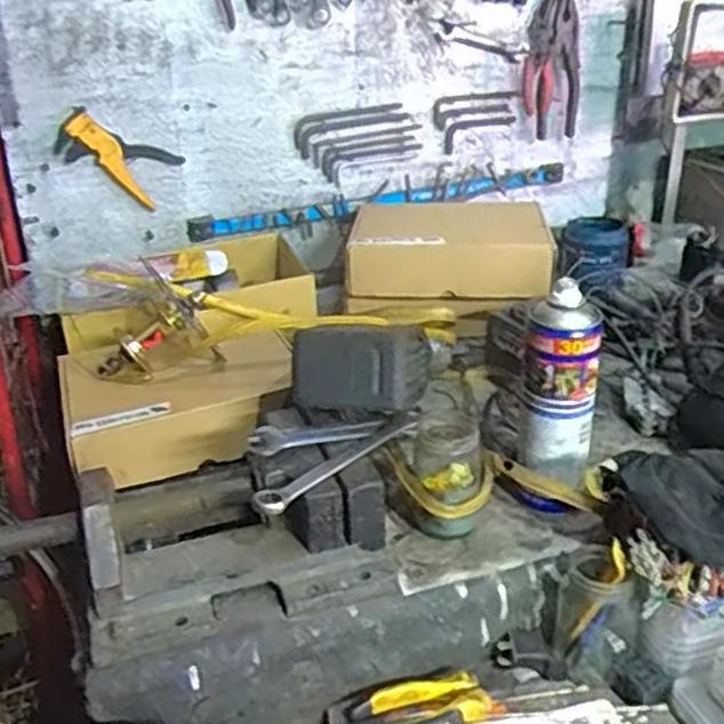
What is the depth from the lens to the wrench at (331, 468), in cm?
67.6
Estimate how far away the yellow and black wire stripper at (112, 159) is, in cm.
110.6
